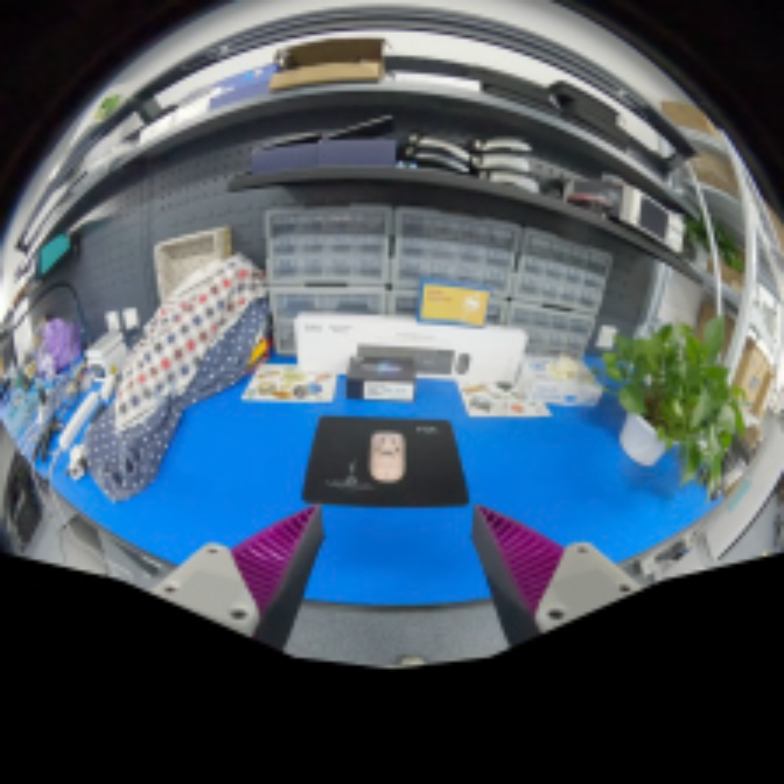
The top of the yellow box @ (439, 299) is 23.8 centimetres above the table.
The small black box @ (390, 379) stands 5.7 centimetres high.
